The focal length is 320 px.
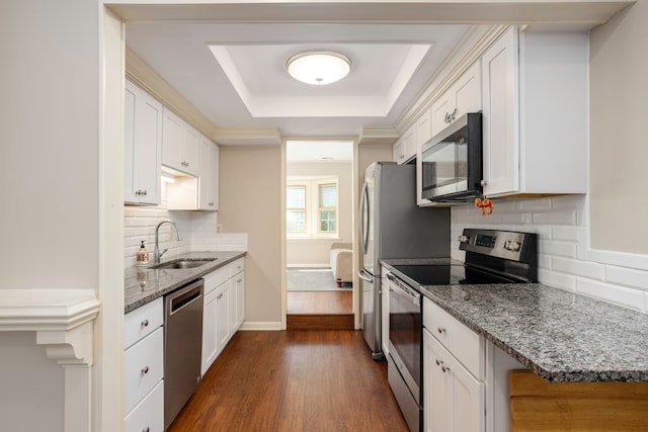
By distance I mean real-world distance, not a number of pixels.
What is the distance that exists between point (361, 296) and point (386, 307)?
1.10m

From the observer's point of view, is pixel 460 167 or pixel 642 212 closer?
pixel 642 212

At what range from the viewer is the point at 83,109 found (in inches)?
41.6

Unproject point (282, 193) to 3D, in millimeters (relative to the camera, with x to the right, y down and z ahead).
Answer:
(-477, -259, 3713)

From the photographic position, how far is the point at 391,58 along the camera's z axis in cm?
230

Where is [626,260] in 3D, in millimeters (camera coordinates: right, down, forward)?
(1145, 169, 1210)

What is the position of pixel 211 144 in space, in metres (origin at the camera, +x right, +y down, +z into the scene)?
(-1.22, -0.77, 3.44)

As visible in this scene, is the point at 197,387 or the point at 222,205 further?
the point at 222,205

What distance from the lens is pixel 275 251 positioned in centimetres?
372

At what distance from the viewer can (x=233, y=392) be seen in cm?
234

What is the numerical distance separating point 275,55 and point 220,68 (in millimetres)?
418

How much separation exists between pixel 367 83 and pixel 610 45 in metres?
1.71

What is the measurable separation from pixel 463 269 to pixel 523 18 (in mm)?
1531

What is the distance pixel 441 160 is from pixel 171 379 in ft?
6.85

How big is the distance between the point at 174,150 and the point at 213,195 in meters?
1.00

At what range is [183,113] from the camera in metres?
2.65

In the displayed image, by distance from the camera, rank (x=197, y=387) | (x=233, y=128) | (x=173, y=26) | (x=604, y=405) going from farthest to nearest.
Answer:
1. (x=233, y=128)
2. (x=197, y=387)
3. (x=173, y=26)
4. (x=604, y=405)

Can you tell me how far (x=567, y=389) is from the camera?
95 centimetres

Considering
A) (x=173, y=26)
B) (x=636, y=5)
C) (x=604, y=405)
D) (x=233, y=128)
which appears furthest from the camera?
(x=233, y=128)

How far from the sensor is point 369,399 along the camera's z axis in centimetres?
224

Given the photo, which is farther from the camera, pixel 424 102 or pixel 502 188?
pixel 424 102

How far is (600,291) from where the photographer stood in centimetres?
131

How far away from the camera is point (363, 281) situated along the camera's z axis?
10.9 ft
